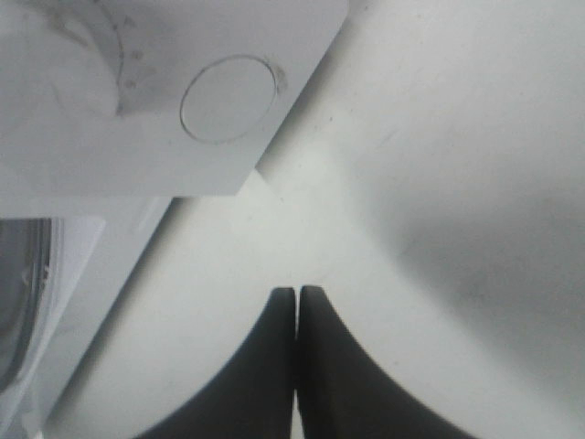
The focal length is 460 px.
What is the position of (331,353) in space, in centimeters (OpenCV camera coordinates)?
(0.7, 2.8, 8.5)

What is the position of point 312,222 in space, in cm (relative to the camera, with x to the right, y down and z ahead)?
(0.8, 0.9, 18.7)

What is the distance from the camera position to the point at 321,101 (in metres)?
0.185

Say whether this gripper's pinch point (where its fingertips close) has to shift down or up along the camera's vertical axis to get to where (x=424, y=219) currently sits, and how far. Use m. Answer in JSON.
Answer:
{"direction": "up", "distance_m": 0.025}

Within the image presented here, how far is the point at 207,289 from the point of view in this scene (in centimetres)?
23.4

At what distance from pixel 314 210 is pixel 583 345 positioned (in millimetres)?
100

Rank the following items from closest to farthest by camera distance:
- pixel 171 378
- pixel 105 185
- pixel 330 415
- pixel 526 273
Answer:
pixel 330 415 < pixel 526 273 < pixel 105 185 < pixel 171 378

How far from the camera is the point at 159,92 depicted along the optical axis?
136mm

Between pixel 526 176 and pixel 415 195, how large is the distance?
0.035m

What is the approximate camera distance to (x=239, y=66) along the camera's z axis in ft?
0.478

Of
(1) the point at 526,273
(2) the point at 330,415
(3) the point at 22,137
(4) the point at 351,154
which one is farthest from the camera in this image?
(4) the point at 351,154

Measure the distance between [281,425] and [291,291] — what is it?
50mm

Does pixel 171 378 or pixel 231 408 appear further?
pixel 171 378

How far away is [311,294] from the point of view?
113mm

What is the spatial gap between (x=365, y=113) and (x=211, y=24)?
67 millimetres

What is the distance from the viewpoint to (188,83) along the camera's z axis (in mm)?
140

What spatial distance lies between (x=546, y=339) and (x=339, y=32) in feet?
0.418

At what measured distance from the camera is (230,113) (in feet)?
0.521

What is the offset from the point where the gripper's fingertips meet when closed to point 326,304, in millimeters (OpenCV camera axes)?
(8, -7, -13)

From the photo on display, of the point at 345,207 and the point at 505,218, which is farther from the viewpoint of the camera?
the point at 345,207

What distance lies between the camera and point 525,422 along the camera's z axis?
13.0 cm

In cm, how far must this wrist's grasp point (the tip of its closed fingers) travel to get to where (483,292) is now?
6.1

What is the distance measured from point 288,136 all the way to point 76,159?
0.088 m

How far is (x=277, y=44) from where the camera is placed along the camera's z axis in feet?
0.486

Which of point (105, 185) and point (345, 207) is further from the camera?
point (345, 207)

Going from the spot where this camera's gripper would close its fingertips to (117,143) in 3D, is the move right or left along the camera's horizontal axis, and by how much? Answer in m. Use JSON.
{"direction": "left", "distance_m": 0.054}

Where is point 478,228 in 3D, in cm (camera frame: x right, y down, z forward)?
(5.7, 0.8, 14.1)
